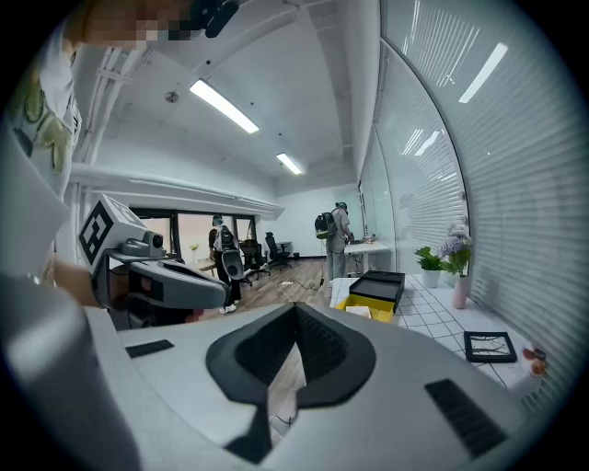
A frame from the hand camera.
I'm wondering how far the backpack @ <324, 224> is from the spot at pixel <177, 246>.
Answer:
282 cm.
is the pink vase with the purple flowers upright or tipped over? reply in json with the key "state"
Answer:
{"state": "upright"}
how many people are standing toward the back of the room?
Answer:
there are two people standing toward the back.
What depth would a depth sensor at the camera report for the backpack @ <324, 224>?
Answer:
214 cm.
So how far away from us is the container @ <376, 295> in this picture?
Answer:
48 cm.
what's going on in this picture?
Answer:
it's a fisheye view from a gripper in a bright office-like room, with plants and boxes on a table by blind-covered glass and people and office chairs further back.
